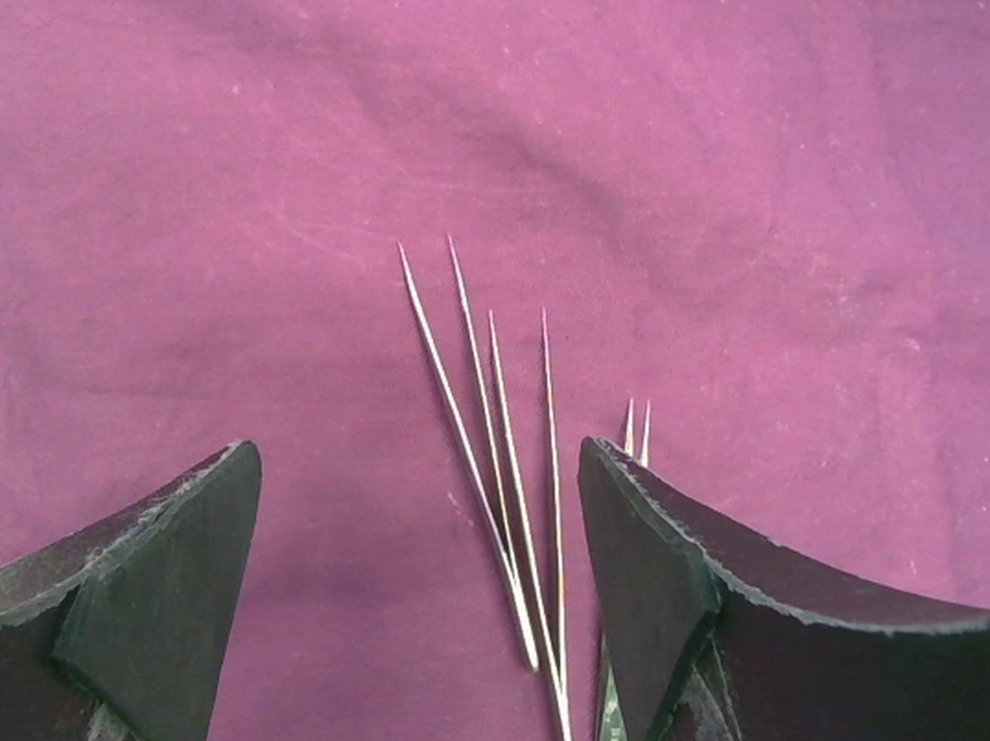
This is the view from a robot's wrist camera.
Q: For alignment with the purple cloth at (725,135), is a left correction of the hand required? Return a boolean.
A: False
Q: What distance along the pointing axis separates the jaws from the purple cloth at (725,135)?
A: Approximately 13.5 cm
